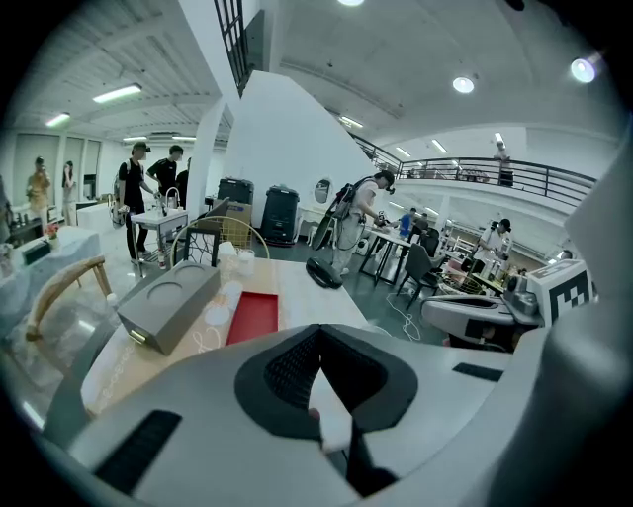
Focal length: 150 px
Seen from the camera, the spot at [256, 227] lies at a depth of 286 centimetres.
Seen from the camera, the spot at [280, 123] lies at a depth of 232 centimetres.
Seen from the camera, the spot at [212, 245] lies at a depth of 41 centimetres.
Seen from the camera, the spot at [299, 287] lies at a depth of 50 centimetres.
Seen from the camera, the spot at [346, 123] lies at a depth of 403 centimetres.
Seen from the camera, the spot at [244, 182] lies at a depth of 211 centimetres.
